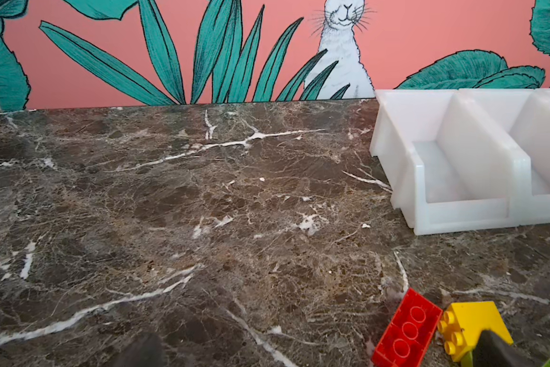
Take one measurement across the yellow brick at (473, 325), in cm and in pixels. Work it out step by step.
Physical size: about 4.8 cm
Opposite edges: (443, 336), (500, 317)
Apparent size = sqrt((500 - 443)^2 + (336 - 317)^2) = 60 px
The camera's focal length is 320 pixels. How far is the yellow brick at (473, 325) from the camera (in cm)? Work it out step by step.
Depth = focal length * physical size / apparent size = 320 * 4.8 / 60 = 25.6 cm
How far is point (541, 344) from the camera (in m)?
0.28
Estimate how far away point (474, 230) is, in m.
0.36
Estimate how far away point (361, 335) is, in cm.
27.3
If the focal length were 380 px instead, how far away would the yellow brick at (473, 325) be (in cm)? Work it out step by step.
Depth = focal length * physical size / apparent size = 380 * 4.8 / 60 = 30.4 cm
